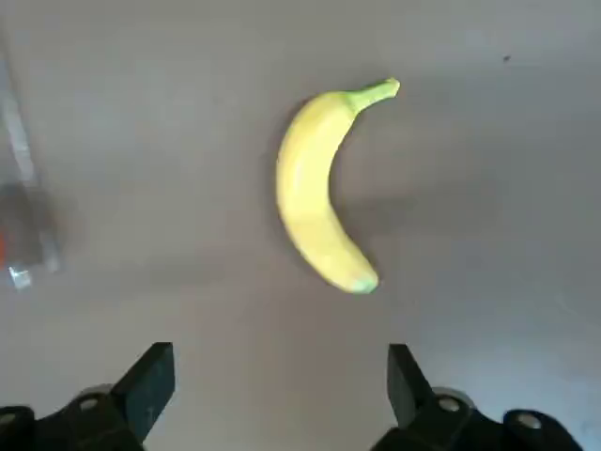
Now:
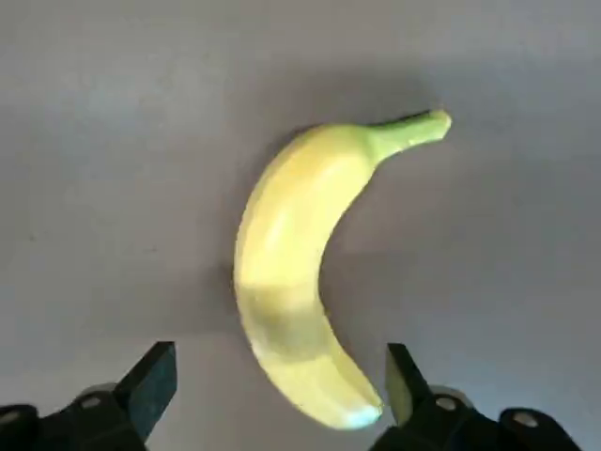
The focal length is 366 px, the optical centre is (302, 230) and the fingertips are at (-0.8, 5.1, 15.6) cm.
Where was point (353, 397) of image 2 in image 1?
[358, 269]
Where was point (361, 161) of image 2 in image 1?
[345, 113]
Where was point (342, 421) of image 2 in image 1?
[351, 284]
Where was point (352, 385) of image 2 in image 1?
[357, 261]
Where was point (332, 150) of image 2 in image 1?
[326, 108]
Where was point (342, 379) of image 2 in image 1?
[350, 256]
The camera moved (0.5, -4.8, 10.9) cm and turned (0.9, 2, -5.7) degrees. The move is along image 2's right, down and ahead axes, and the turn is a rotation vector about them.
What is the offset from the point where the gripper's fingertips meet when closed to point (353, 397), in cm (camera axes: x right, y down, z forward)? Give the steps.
Same point in image 1: (358, 269)
Lens distortion: small
Corrected for the turn = (358, 269) rotated by (-0.9, -2, 5.7) degrees = (341, 279)
Parallax in y = 279 - 397 = -118 px
Pixels from centre = 279 - 230 = 49 px
Depth = (focal length × move down - pixels from centre × move ahead) / parallax = (366 × (-4.8) - 49 × 10.9) / (-118) = (-1756.8 - 534.1) / (-118) = -2290.9 / (-118) = 19.4 cm
Right of the camera = (x - centre x) × depth / focal length = (353 - 302) × 19.4 / 366 = 2.7 cm
Down from the camera = (y - centre y) × depth / focal length = (397 - 230) × 19.4 / 366 = 8.9 cm
From the fingertips = (right, down, depth) - fingertips = (2.7, 8.9, 19.4) - (-0.8, 5.1, 15.6) = (3.5, 3.8, 3.8) cm
Would the fingertips close on that exact spot? no
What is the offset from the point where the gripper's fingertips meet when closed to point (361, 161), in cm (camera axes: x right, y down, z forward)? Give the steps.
Same point in image 1: (345, 113)
Lens distortion: small
Corrected for the turn = (345, 113) rotated by (-0.9, -2, 5.7) degrees = (343, 124)
Parallax in y = 124 - 161 = -37 px
Pixels from centre = 124 - 230 = -106 px
Depth = (focal length × move down - pixels from centre × move ahead) / parallax = (366 × (-4.8) - (-106) × 10.9) / (-37) = (-1756.8 - (-1155.4)) / (-37) = -601.4 / (-37) = 16.3 cm
Right of the camera = (x - centre x) × depth / focal length = (361 - 302) × 16.3 / 366 = 2.6 cm
Down from the camera = (y - centre y) × depth / focal length = (161 - 230) × 16.3 / 366 = -3.1 cm
From the fingertips = (right, down, depth) - fingertips = (2.6, -3.1, 16.3) - (-0.8, 5.1, 15.6) = (3.4, -8.2, 0.7) cm
Would the fingertips close on that exact spot? no
